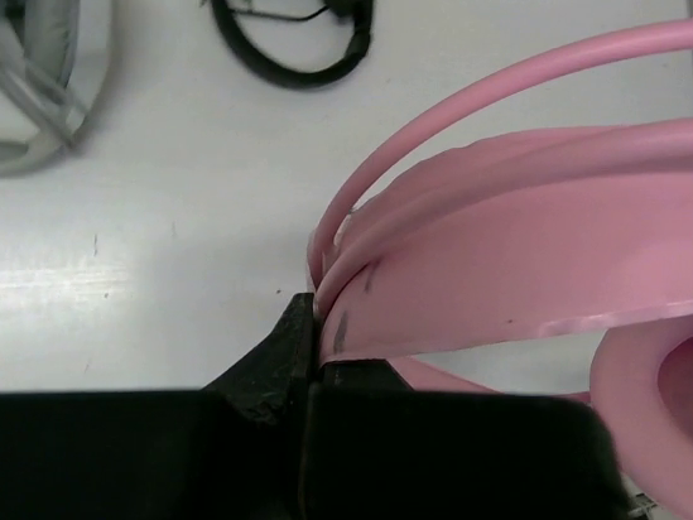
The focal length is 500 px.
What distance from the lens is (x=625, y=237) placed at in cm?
8.6

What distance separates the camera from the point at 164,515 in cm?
3.1

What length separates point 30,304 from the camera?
1.311 feet

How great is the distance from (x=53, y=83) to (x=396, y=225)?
1.174ft

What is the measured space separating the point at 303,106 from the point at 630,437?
15.95 inches

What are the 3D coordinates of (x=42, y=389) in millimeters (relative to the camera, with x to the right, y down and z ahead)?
(-247, 105, 400)

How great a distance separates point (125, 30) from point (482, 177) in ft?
1.461

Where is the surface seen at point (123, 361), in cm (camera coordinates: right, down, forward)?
(-19.1, 8.7, 42.3)

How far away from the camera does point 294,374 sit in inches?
3.47

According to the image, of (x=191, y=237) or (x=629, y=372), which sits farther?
(x=191, y=237)

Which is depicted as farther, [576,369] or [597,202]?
[576,369]

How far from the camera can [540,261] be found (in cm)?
8.8

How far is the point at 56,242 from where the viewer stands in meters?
0.408

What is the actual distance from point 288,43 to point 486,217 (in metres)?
0.449

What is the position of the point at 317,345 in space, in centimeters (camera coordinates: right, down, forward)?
(-0.6, 1.8, 10.7)

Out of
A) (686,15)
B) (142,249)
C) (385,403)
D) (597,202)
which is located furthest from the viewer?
(686,15)

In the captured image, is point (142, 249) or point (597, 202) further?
point (142, 249)

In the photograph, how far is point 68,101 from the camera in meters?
0.371

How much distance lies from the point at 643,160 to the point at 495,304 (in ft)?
0.117

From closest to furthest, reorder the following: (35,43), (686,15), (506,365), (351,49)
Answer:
1. (35,43)
2. (351,49)
3. (506,365)
4. (686,15)

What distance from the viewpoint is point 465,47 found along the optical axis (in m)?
0.563

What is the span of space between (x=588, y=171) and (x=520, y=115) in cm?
54.9

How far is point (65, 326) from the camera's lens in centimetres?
40.8
